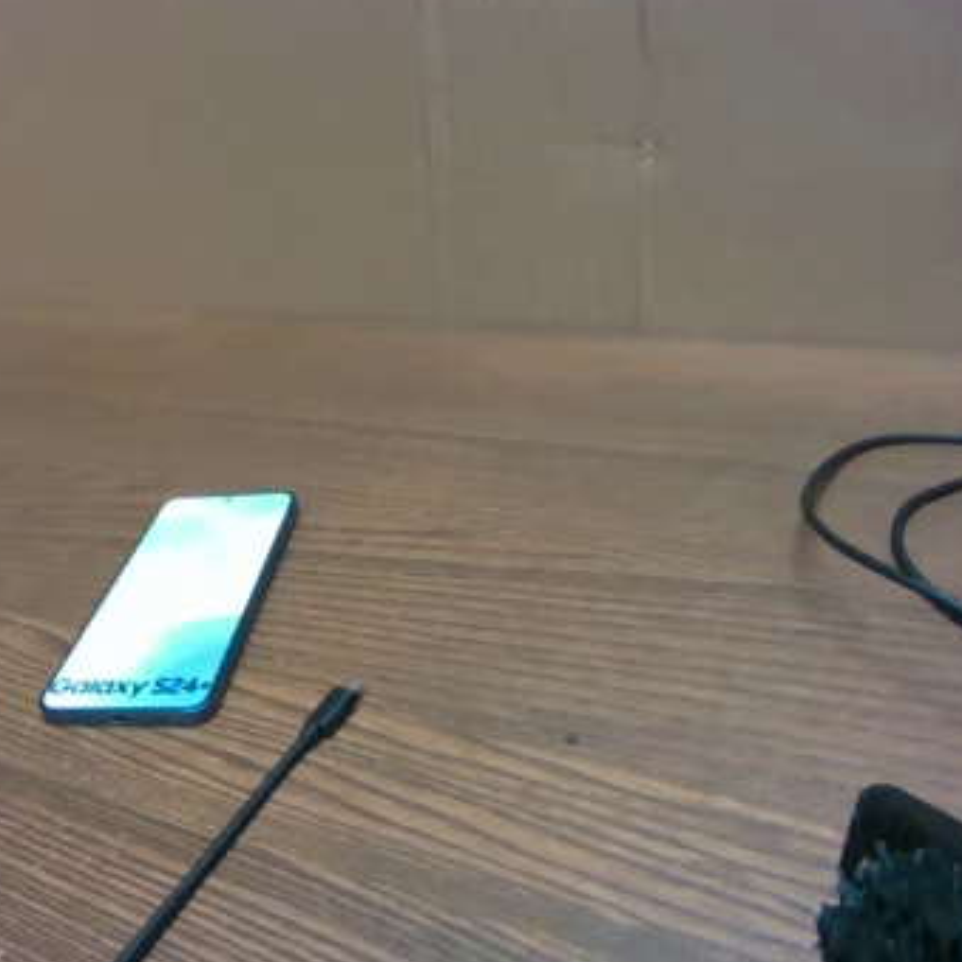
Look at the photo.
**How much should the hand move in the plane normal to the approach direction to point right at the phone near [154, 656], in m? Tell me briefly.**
The gripper should go 0.105 m left and 0.153 m down.

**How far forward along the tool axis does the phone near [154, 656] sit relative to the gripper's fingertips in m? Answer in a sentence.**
Moving straight along its axis, the tool tip reaches the level of the phone near [154, 656] after 0.251 m.

